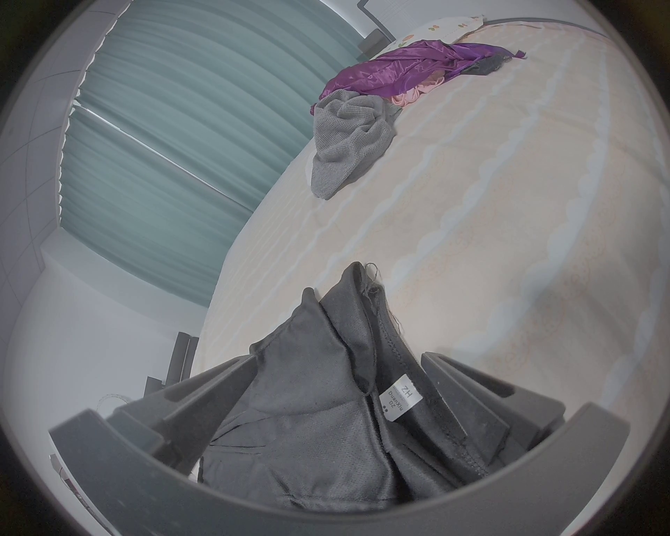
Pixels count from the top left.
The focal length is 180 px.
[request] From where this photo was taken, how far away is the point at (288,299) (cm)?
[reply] Roughly 26.0 cm
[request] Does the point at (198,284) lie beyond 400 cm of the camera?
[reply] Nope
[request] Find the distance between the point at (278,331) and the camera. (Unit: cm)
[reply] Roughly 22.3 cm
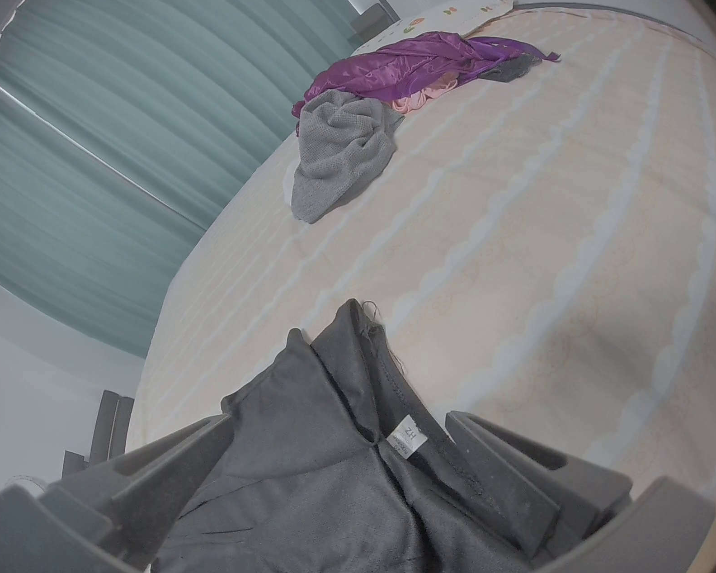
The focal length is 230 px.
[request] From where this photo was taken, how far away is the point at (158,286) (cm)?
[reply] Roughly 146.3 cm
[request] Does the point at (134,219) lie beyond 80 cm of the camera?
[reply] Yep
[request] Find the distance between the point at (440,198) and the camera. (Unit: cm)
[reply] Roughly 21.6 cm
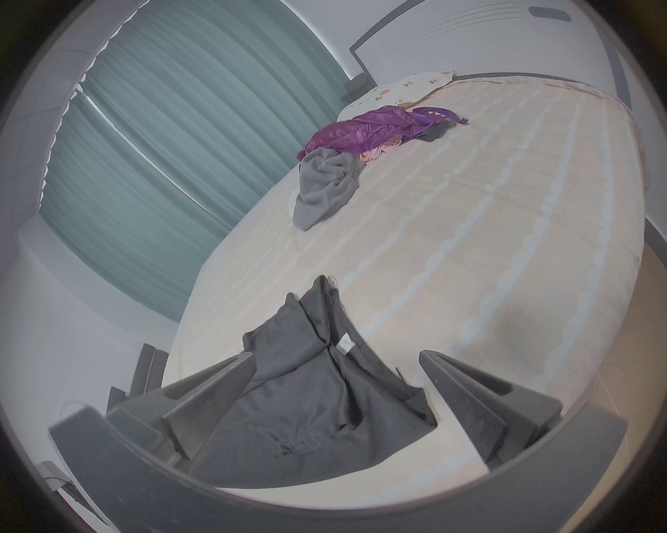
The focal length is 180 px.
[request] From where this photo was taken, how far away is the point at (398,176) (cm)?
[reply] Roughly 32.8 cm
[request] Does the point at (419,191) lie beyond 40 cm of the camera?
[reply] Nope
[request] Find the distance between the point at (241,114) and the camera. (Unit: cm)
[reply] Roughly 107.5 cm
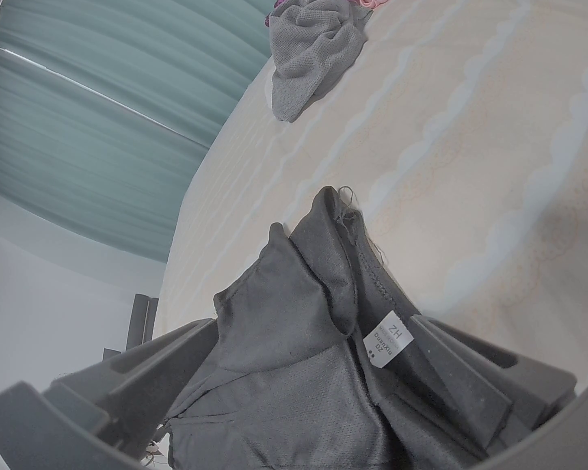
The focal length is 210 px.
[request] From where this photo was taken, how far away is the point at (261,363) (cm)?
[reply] Roughly 15.5 cm
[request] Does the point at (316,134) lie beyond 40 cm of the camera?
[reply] Nope
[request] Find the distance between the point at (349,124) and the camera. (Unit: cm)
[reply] Roughly 18.4 cm
